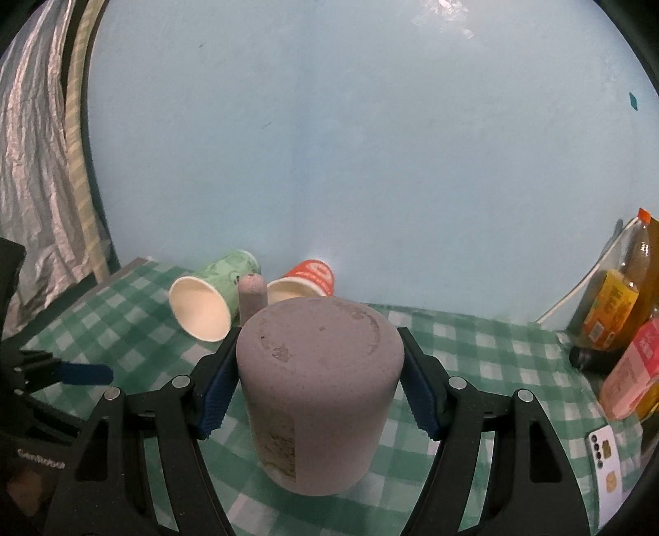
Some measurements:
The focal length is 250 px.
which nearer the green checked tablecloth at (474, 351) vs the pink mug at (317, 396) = The pink mug.
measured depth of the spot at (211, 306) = 31.6 cm.
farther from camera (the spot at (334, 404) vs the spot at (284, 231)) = The spot at (284, 231).
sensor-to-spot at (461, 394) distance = 6.6 cm.
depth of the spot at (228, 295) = 26.9 cm.
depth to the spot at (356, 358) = 8.3 cm.
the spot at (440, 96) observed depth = 22.3 cm.
